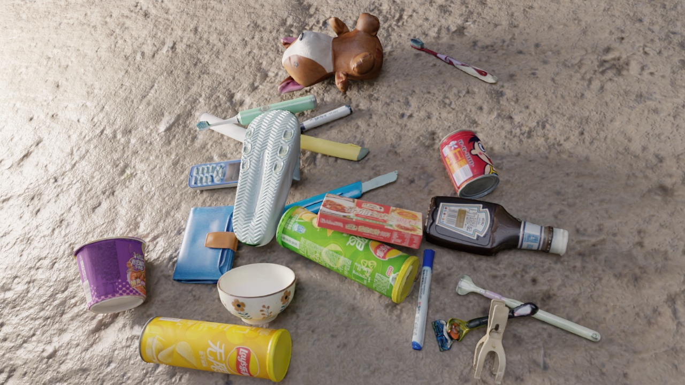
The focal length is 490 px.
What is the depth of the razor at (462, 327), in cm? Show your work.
Opposite edges: (435, 335), (538, 309)
True size parallel to the image plane ≈ 14.4 cm
Apparent size = √((538 − 435)² + (335 − 309)²) = 106 px
Distance from the camera = focal length × true size / apparent size = 490 × 14.4 / 106 = 66.6 cm
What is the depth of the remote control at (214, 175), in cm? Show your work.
Opposite edges: (188, 178), (239, 173)
True size parallel to the image plane ≈ 9.1 cm
Apparent size = √((239 − 188)² + (178 − 173)²) = 51 px
Distance from the camera = focal length × true size / apparent size = 490 × 9.1 / 51 = 87.4 cm
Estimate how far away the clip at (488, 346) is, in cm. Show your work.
Opposite edges: (492, 299), (480, 378)
True size parallel to the image plane ≈ 10.4 cm
Apparent size = √((492 − 480)² + (378 − 299)²) = 80 px
Distance from the camera = focal length × true size / apparent size = 490 × 10.4 / 80 = 63.7 cm
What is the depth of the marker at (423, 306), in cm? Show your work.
Opposite edges: (430, 249), (416, 350)
True size parallel to the image plane ≈ 14.7 cm
Apparent size = √((430 − 416)² + (350 − 249)²) = 102 px
Distance from the camera = focal length × true size / apparent size = 490 × 14.7 / 102 = 70.6 cm
